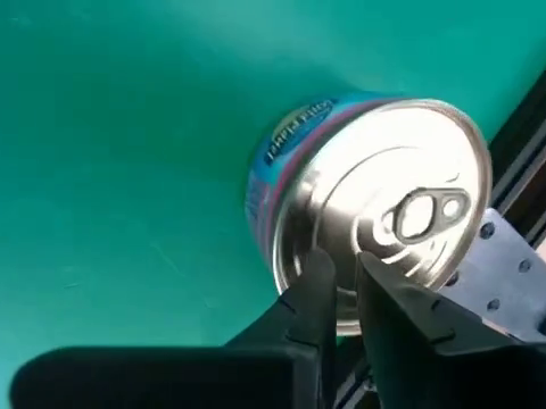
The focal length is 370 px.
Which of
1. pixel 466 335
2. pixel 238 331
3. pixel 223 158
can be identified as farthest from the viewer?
pixel 238 331

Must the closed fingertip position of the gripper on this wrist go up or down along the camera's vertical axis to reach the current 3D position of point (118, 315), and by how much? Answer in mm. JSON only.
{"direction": "down", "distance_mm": 25}

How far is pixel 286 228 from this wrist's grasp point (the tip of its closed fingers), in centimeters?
2.2

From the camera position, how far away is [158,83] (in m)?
0.12

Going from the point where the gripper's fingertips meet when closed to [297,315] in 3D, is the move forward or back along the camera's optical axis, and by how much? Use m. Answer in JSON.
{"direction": "back", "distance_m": 0.040}

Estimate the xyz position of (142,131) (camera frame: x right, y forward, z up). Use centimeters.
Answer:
(-4.2, 12.7, 2.4)

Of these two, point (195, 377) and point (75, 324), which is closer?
point (195, 377)

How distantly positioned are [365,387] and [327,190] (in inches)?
5.51

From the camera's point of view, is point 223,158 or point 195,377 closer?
point 195,377

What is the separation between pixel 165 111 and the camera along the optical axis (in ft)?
0.42

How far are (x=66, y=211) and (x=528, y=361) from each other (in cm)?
13.3

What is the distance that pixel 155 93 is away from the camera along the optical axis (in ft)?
0.41

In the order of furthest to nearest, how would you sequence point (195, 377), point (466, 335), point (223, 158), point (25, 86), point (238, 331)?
point (238, 331) > point (223, 158) > point (25, 86) > point (466, 335) > point (195, 377)

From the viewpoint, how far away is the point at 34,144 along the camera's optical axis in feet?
0.39

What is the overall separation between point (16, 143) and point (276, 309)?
97 mm

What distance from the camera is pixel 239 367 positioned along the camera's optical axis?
0.114 feet

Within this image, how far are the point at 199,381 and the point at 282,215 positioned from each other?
80 mm

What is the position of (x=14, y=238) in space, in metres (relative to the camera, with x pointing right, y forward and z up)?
(-0.082, 0.127, -0.011)

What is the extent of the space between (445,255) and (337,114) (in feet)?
0.22

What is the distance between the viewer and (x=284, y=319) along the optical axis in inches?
2.61

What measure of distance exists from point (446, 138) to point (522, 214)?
0.433ft

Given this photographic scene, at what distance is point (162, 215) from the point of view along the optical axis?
0.457 ft

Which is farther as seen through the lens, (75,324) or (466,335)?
(75,324)

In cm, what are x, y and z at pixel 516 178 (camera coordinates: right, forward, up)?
(12.8, 18.0, 1.3)

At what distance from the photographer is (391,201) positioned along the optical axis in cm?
11.8

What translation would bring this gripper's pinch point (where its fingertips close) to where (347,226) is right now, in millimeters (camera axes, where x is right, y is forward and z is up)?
(1, 9, 11)

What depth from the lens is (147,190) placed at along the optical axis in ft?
0.44
